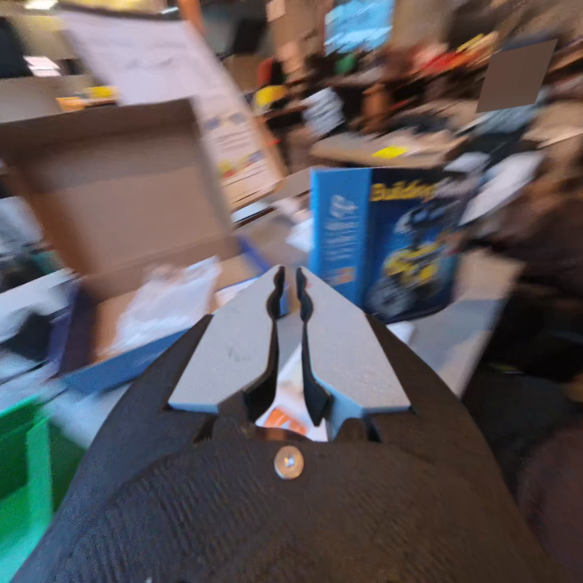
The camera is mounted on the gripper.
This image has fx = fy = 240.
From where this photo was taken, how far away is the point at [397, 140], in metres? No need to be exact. Close to 0.85 m.
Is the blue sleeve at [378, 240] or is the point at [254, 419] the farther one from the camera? Farther: the blue sleeve at [378, 240]
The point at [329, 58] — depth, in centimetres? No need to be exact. Close to 359 cm.
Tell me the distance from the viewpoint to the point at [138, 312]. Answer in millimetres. I'd say 353 mm.
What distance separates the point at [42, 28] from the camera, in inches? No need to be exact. Maybe 152 in.
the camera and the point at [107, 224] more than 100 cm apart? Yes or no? No
